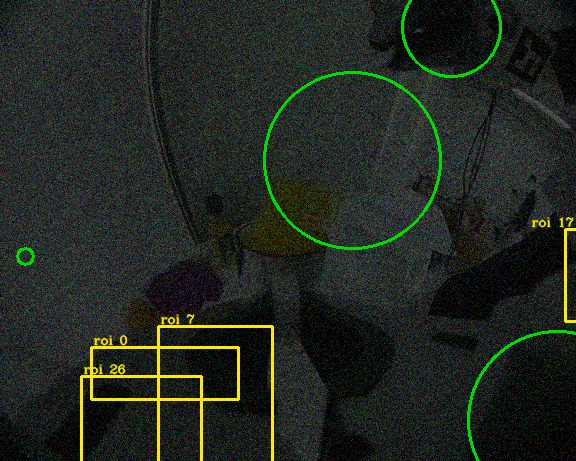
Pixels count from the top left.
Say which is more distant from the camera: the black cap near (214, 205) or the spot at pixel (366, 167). The spot at pixel (366, 167).
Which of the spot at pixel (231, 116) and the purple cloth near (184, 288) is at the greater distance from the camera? The spot at pixel (231, 116).
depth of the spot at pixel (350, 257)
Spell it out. Sixty-four centimetres.
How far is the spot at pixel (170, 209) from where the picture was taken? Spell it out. Thirty centimetres.
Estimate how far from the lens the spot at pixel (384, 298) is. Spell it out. Forty-four centimetres.
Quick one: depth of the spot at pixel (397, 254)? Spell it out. Fifty-two centimetres.
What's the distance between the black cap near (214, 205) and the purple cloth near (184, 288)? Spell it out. Twenty-three centimetres.
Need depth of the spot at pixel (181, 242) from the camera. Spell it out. Thirty-six centimetres.
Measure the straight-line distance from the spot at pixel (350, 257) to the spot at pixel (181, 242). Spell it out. Sixty-one centimetres.
